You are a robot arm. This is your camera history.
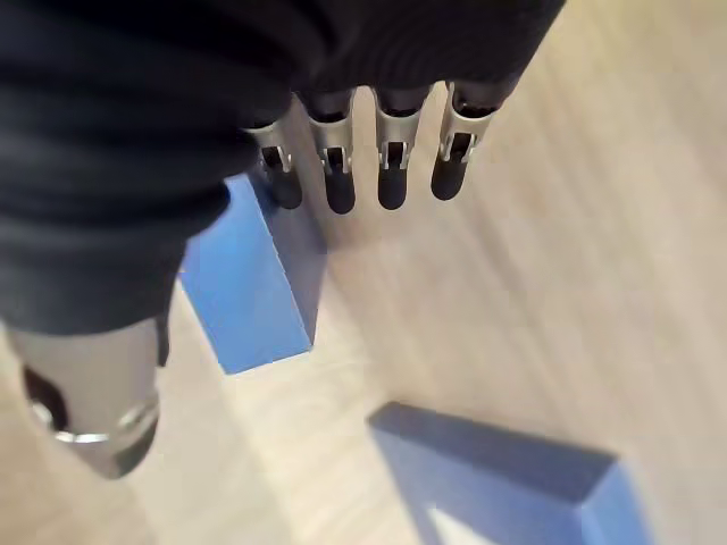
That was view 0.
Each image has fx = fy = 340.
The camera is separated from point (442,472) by 9.3 inches.
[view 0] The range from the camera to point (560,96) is 4.3 inches.
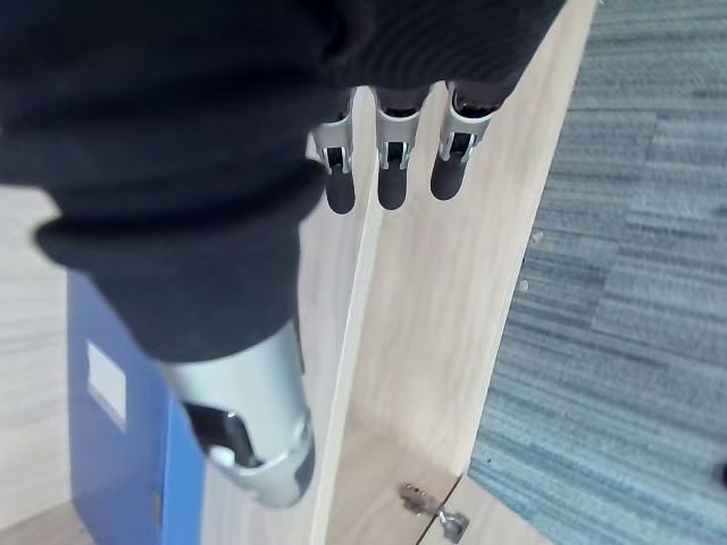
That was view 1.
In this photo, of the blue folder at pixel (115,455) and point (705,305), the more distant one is point (705,305).
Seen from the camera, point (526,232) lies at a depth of 21.4 inches.
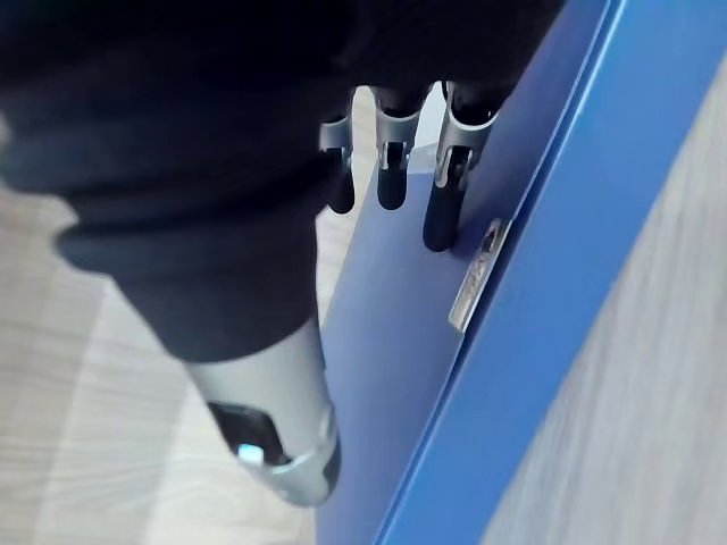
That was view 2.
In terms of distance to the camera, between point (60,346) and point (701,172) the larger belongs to point (60,346).
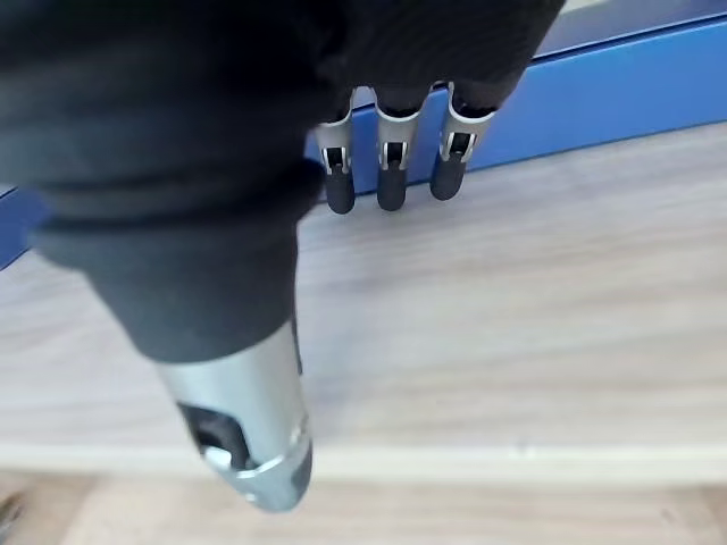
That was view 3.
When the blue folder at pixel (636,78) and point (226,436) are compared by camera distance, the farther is the blue folder at pixel (636,78).
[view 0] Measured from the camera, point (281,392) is 12.6 inches away.
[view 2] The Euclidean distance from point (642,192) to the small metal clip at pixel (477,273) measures 2.4 inches.
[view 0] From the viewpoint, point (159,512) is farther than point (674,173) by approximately 6.8 inches.
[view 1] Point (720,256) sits 16.9 inches from the camera.
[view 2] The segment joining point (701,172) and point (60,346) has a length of 16.2 inches.
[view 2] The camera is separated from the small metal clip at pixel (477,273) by 4.6 inches.
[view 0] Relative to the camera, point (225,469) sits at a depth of 11.5 inches.
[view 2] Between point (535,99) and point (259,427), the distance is 5.0 inches.
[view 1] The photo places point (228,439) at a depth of 2.6 inches.
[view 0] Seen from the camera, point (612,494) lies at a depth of 5.8 inches.
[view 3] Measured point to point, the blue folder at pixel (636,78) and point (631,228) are 2.8 inches apart.
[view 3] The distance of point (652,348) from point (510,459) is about 1.9 inches.
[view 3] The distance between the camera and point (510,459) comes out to 3.1 inches.
